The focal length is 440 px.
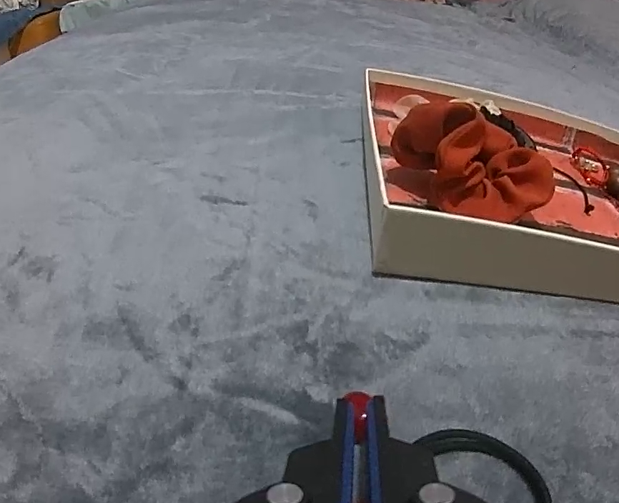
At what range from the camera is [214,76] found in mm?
422

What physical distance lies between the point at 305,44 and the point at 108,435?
1.839ft

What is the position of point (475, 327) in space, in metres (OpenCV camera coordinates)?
(0.069, 0.031, 0.172)

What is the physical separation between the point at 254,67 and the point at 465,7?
1374mm

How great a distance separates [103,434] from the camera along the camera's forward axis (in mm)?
125

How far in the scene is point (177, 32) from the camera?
60.4 centimetres

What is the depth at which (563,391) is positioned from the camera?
147 millimetres

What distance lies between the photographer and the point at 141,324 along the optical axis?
16.3 centimetres

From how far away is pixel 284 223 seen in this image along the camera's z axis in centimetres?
22.1

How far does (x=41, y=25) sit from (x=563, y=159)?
6.105 feet

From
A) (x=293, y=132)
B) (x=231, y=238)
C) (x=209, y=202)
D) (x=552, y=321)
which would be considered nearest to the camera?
(x=552, y=321)

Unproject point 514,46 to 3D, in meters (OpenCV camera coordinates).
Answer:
(0.453, -0.486, 0.857)

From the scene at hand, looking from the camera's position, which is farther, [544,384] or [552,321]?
[552,321]

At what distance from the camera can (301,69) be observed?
1.507 ft

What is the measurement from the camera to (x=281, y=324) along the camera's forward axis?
16.8 centimetres

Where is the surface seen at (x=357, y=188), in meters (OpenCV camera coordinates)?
(0.027, -0.036, 0.253)

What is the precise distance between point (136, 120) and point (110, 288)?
0.196m

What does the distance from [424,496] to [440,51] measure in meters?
0.687

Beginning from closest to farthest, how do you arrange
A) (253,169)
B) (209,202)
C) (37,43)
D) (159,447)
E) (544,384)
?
(159,447)
(544,384)
(209,202)
(253,169)
(37,43)

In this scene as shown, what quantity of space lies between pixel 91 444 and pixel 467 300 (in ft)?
0.528

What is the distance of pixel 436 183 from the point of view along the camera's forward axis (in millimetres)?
225

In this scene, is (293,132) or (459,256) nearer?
(459,256)

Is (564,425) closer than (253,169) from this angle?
Yes
